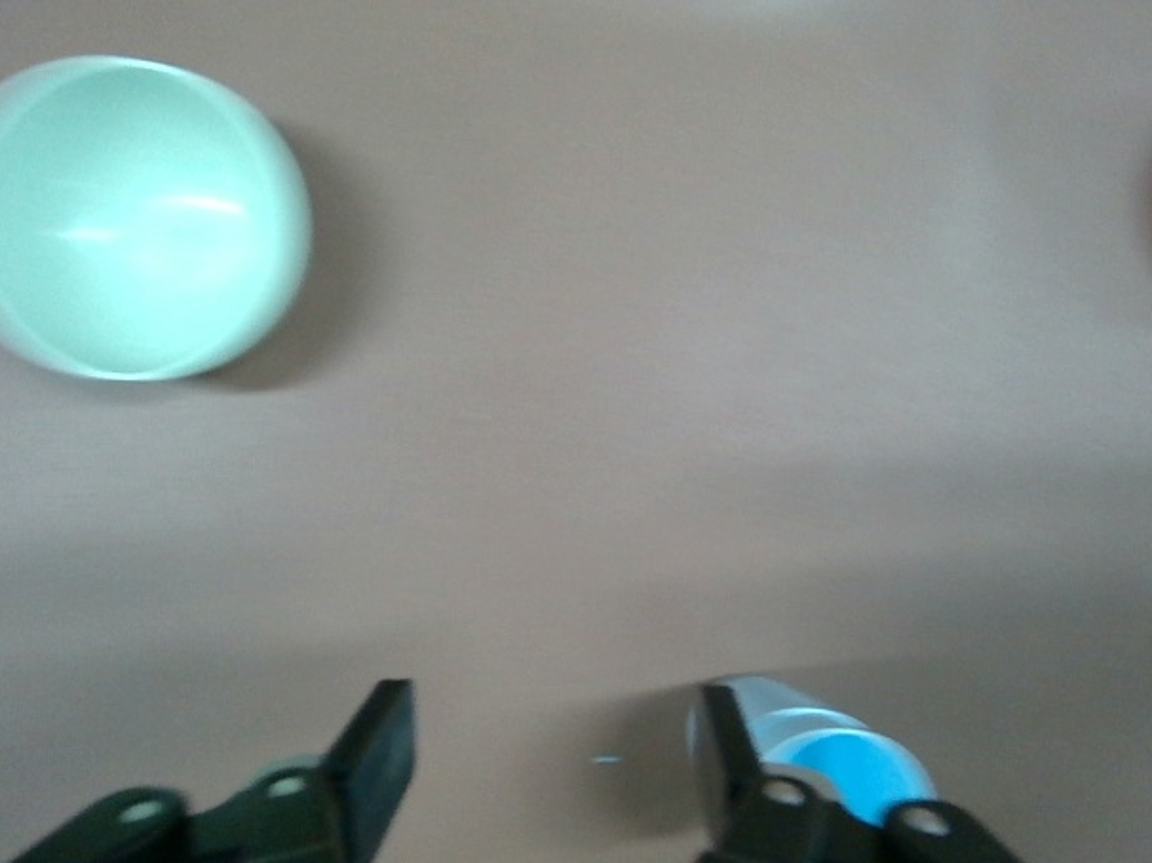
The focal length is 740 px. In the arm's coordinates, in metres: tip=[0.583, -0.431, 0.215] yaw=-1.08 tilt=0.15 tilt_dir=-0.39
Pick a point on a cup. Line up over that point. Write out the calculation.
Cup: at (835, 757)
Going straight down, the gripper lands at: (532, 589)
Error right in the picture ≈ 0.127 m
Error up in the picture ≈ -0.064 m
Picture right, in the arm's axes = (cos(yaw), sin(yaw)) = (cos(-1.08), sin(-1.08)) = (0.471, -0.882)
Picture up, in the arm's axes = (-sin(yaw), cos(yaw)) = (0.882, 0.471)
Move = error right × picture right + error up × picture up = 0.127 × (0.471, -0.882) + (-0.064) × (0.882, 0.471) = (0.003, -0.142) m
New position = tip + move = (0.583, -0.431) + (0.003, -0.142) = (0.586, -0.573) m
Length of the move = √(0.003² + (-0.142)²) = 0.142 m
Lined up to begin with (within 0.02 m)? 0.142 ≥ 0.02, so no
